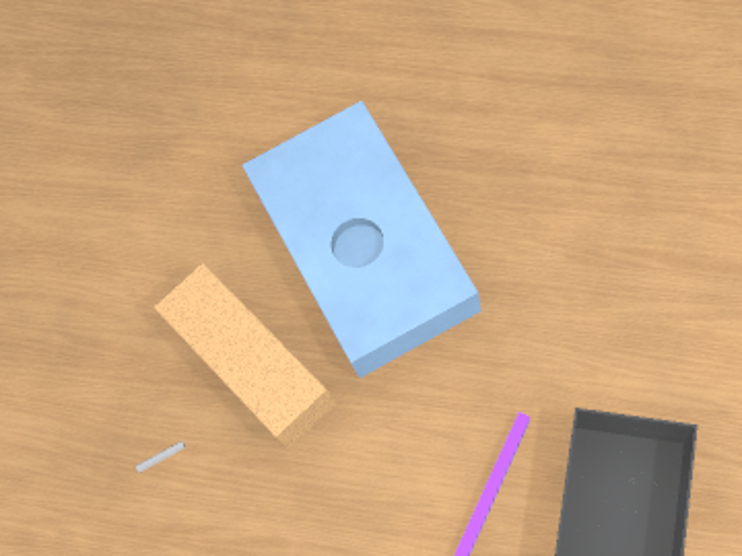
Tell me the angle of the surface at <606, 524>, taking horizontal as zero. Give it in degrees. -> 0
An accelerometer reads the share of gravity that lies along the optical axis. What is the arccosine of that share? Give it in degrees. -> 23
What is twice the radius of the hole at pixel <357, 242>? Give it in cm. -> 3.8
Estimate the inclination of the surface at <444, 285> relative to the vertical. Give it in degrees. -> 90
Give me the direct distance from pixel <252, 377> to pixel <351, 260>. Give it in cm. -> 11.1
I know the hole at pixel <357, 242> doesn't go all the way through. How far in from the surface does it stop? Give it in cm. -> 1.2
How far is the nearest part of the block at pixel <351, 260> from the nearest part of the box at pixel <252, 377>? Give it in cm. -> 2.4
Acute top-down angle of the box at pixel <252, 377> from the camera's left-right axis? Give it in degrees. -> 47
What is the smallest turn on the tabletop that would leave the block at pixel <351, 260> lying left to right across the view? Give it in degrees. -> 62
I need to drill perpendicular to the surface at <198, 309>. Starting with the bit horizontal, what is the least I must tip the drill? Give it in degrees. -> 90
